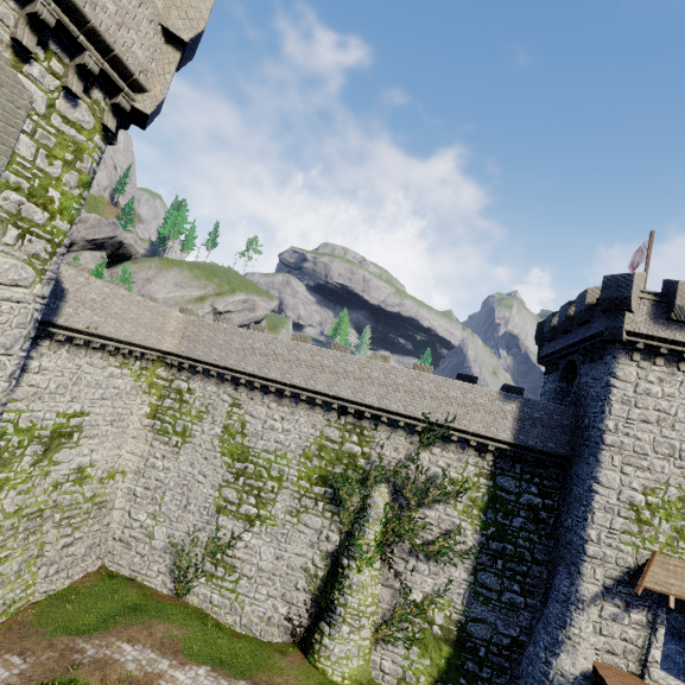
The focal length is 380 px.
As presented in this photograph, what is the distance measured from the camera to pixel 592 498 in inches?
662

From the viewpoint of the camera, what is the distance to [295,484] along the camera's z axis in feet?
72.9

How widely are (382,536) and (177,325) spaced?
17658 mm

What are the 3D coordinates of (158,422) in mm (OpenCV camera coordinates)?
(-11554, 5046, 24449)

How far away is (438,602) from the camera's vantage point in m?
19.8

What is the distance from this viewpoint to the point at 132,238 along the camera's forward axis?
62.0 meters

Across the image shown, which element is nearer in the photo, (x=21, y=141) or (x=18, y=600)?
(x=21, y=141)

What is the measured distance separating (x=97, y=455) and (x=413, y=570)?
18.6 metres

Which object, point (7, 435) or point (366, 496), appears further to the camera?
point (366, 496)

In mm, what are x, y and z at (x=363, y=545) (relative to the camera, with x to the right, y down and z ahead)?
(1183, 10902, 20299)

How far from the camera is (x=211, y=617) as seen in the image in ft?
70.4

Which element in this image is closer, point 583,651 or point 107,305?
point 583,651

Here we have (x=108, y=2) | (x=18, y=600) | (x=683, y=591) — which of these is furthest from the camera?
(x=18, y=600)

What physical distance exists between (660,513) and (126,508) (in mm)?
28398

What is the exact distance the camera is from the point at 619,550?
16.2m

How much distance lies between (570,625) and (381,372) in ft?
46.8

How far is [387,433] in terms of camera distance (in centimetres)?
2179

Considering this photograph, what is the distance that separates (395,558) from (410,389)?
9.15 metres

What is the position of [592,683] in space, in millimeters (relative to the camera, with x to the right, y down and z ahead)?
(10473, 14234, 15398)

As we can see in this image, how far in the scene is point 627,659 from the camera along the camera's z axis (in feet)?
50.8

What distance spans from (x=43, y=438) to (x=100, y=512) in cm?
662

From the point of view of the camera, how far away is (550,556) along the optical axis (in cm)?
1922

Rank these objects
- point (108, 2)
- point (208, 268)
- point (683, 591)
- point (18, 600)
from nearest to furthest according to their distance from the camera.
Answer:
point (108, 2)
point (683, 591)
point (18, 600)
point (208, 268)
